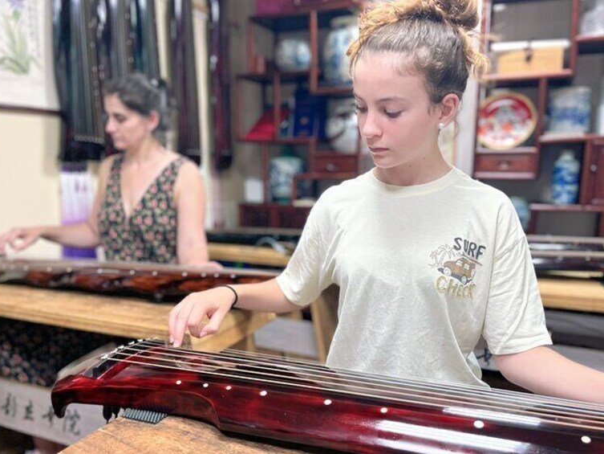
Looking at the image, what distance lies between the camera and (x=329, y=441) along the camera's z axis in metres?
0.60

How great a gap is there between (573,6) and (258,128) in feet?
6.03

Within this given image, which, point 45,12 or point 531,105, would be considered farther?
point 531,105

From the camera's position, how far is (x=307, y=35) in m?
3.19

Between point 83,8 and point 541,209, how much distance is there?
7.71 ft

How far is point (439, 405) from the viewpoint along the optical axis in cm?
63

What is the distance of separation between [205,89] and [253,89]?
1.47 feet

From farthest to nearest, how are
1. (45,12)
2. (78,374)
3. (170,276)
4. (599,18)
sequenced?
(599,18) > (45,12) > (170,276) > (78,374)

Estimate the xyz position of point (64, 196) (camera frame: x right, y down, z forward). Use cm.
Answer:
(-102, -13, 213)

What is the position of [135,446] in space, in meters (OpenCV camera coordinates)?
(-0.21, 0.28, 0.64)

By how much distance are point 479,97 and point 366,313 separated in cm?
211

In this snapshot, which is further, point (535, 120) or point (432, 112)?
point (535, 120)

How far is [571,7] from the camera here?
264cm

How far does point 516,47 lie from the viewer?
8.47 ft

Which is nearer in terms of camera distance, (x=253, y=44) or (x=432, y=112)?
(x=432, y=112)

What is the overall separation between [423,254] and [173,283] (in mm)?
739

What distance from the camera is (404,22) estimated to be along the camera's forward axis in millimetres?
780

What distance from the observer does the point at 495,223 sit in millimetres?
807

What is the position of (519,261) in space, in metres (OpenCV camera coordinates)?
(0.35, 0.06, 0.80)

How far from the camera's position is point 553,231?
2.79 metres

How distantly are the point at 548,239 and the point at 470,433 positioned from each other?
153 cm

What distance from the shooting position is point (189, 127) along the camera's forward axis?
276cm

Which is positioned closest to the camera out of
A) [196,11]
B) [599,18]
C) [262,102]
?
[599,18]
